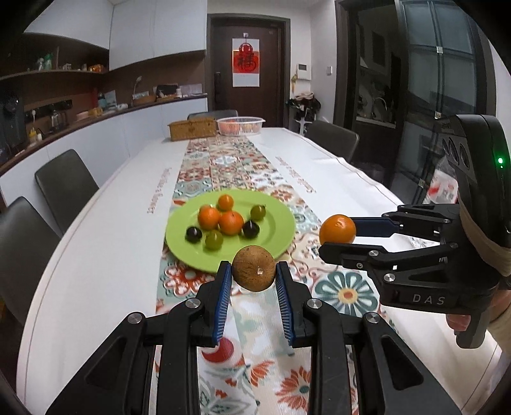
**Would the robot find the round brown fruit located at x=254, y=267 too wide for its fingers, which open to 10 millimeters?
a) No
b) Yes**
b)

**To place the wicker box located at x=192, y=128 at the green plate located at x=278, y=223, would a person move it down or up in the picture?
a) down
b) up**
a)

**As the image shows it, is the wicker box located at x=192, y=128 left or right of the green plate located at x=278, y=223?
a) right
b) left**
b)

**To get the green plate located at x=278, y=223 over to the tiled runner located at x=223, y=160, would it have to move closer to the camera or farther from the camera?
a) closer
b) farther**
b)

